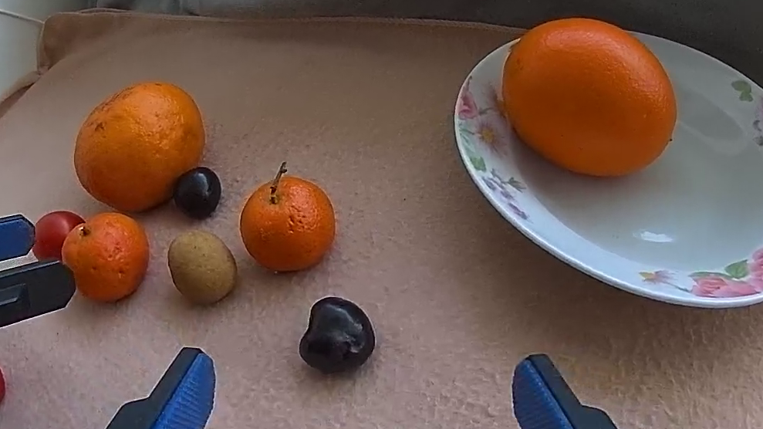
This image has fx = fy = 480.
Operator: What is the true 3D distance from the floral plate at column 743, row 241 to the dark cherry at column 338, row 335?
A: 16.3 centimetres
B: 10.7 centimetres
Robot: A
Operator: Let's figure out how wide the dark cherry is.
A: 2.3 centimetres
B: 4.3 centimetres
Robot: A
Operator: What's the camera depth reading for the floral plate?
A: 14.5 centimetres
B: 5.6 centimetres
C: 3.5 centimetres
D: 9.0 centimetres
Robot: A
